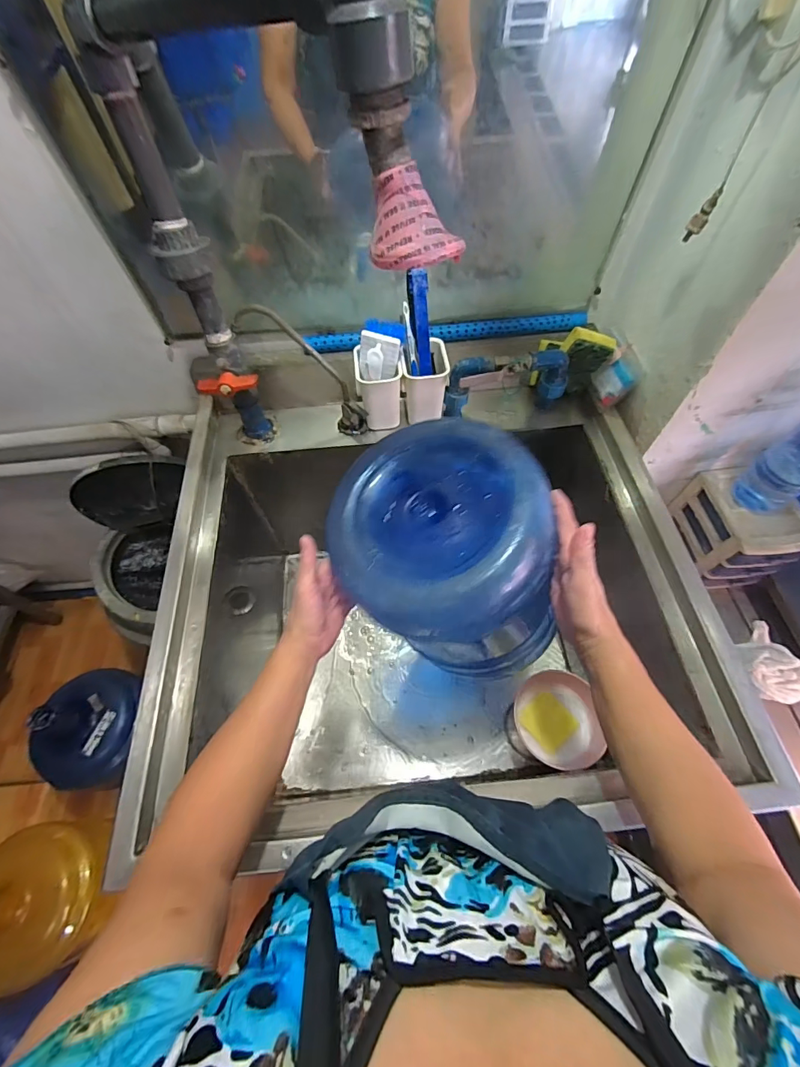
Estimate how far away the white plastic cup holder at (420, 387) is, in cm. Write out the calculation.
Edges: (431, 337), (420, 422)
Actual size ≈ 13.9 cm
Apparent size = sqrt((431 - 420)^2 + (422 - 337)^2) = 86 px
Focal length ≈ 420 px
Depth = focal length * actual size / apparent size = 420 * 13.9 / 86 = 67.9 cm
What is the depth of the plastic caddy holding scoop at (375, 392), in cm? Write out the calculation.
Edges: (357, 346), (395, 428)
Actual size ≈ 14.8 cm
Apparent size = sqrt((395 - 357)^2 + (428 - 346)^2) = 90 px
Depth = focal length * actual size / apparent size = 420 * 14.8 / 90 = 69.1 cm
